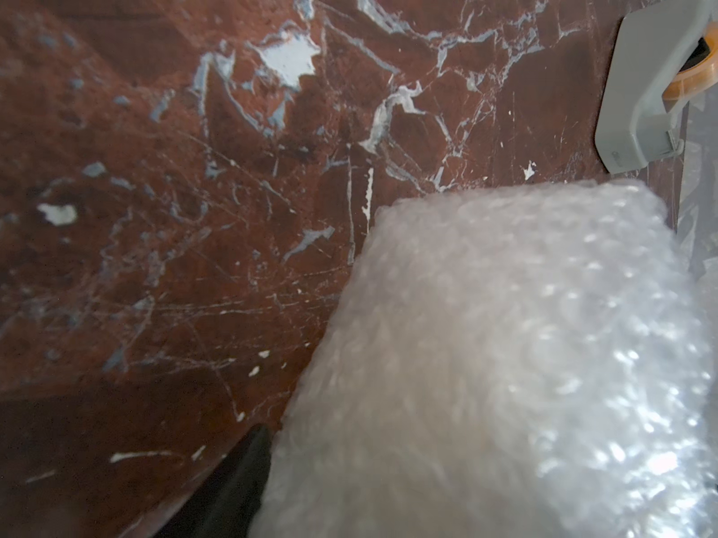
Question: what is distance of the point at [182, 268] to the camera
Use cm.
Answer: about 8.9 cm

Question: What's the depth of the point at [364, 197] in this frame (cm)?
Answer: about 12.2 cm

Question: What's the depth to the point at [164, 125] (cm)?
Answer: about 8.4 cm

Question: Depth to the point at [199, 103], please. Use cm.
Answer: about 8.8 cm

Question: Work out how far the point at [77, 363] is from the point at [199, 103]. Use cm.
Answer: about 7.3 cm

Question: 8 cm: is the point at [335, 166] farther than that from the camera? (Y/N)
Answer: Y

